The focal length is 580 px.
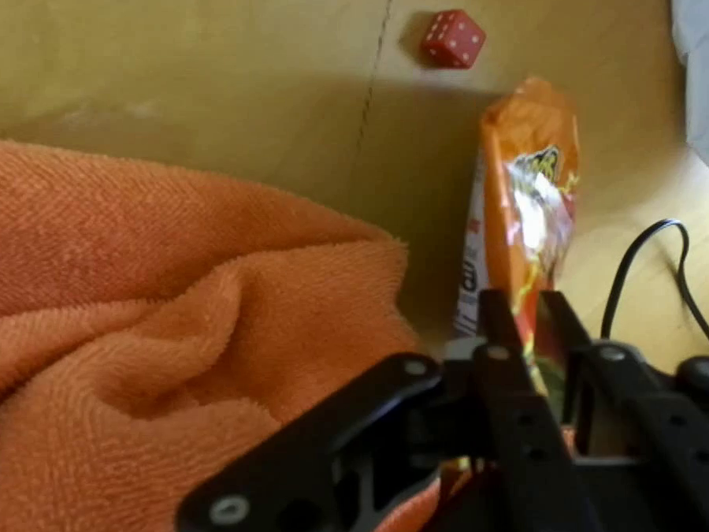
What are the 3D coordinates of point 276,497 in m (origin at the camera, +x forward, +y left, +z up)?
(0.087, 0.011, -0.034)

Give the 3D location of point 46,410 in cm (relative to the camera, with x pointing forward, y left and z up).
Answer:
(12.6, 6.3, -3.0)

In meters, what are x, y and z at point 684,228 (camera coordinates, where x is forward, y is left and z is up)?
(0.312, -0.188, 0.021)

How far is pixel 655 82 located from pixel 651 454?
0.250m

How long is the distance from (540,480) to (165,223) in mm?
127

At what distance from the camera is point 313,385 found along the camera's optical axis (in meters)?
0.171

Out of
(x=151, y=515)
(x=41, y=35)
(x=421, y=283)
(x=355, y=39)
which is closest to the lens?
(x=151, y=515)

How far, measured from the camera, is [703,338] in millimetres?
370

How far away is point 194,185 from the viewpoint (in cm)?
17.3

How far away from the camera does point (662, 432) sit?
0.291 feet

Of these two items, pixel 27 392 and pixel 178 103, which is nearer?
pixel 27 392

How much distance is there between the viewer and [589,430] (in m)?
0.123

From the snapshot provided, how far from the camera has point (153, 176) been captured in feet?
0.546

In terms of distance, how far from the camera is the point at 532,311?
0.173 m

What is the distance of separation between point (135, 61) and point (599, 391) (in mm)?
146

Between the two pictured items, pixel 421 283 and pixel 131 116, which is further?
pixel 421 283

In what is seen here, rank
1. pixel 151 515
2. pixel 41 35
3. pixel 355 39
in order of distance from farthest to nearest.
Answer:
pixel 355 39, pixel 41 35, pixel 151 515

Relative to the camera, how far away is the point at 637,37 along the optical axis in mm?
263

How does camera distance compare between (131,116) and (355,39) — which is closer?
(131,116)

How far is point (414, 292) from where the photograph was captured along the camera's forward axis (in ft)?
0.773

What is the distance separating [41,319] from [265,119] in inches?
3.35

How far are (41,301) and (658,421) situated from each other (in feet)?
0.487

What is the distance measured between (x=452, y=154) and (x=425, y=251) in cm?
4.0
